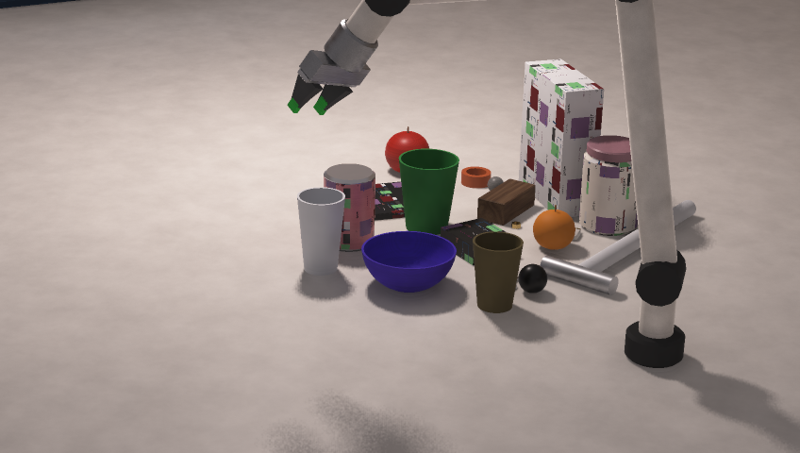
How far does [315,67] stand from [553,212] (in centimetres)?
51.6

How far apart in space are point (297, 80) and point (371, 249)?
1.079ft

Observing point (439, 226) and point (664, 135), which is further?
point (439, 226)

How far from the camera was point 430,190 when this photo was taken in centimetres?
238.1

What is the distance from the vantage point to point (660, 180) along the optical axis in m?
1.972

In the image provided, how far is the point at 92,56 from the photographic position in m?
3.196

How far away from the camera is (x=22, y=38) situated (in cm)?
329.6

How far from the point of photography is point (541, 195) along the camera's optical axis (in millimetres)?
2541

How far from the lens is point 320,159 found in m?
2.699

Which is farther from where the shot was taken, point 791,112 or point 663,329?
point 791,112

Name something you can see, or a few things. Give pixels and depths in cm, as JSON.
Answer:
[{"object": "box", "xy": [558, 131], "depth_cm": 245.5}, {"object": "block", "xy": [506, 201], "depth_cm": 245.4}]

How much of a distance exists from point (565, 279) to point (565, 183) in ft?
0.795

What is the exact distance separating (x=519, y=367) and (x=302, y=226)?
15.60 inches

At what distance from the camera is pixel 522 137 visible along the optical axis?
8.494ft

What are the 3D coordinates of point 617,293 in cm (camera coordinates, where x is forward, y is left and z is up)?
(225.0, -29.7, -9.1)

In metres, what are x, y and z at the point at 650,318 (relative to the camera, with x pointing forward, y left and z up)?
(2.039, -0.310, -0.114)

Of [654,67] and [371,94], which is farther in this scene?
[371,94]

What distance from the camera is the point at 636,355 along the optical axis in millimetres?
2049
